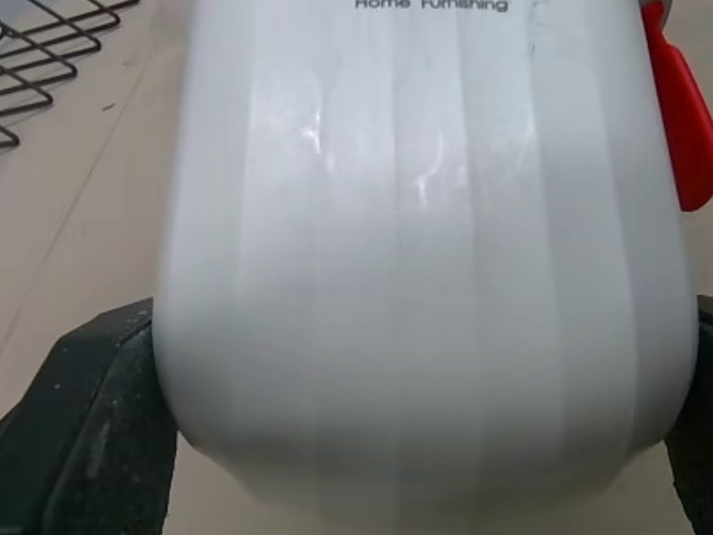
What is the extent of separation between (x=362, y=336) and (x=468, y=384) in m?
0.01

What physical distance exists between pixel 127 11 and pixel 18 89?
0.09 metres

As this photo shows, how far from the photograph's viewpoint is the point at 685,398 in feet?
0.26

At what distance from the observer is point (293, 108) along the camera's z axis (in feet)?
0.27

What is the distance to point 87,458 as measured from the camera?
0.06m

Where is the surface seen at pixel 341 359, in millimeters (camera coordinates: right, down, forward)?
(-1, 9, 70)

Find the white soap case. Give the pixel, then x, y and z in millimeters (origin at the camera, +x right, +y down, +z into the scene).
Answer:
(426, 198), at (8, -7, 75)

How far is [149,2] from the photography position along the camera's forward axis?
19.55 inches

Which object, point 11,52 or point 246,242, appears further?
point 11,52

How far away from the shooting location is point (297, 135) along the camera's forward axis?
79mm

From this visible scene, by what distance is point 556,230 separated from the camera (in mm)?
73

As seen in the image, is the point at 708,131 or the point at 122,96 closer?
the point at 708,131

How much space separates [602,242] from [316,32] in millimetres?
43

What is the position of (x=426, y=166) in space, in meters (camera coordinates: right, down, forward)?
(0.008, -0.011, 0.076)

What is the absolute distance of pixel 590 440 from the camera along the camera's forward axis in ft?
0.23

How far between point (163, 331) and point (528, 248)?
4.0 cm

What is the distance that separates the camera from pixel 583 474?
0.07m

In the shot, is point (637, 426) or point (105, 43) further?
point (105, 43)
